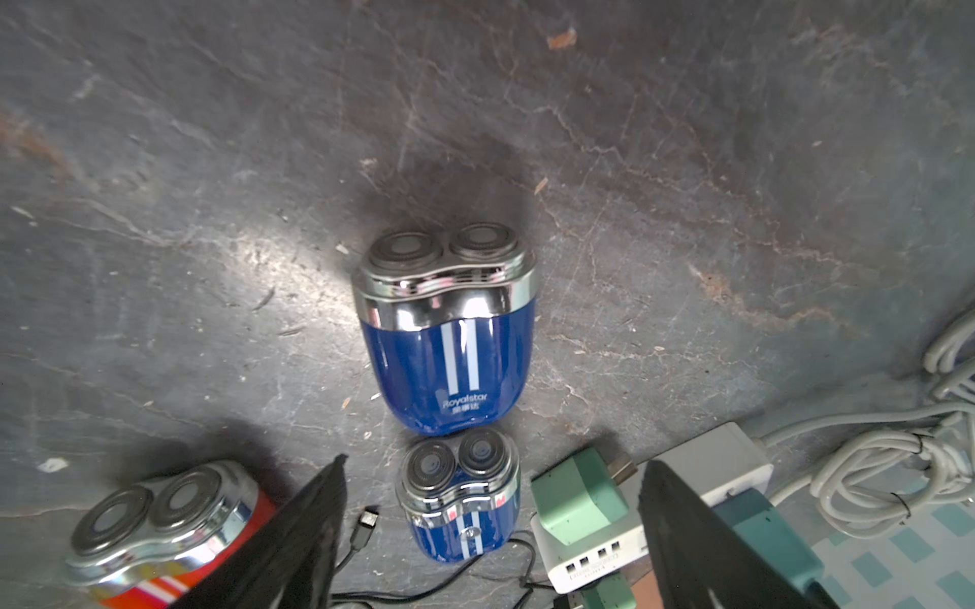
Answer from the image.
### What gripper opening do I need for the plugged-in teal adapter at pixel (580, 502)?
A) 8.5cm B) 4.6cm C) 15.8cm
B) 4.6cm

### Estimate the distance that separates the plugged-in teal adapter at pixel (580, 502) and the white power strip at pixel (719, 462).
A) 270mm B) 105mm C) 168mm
B) 105mm

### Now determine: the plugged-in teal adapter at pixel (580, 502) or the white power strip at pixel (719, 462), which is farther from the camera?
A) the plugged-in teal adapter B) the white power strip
B) the white power strip

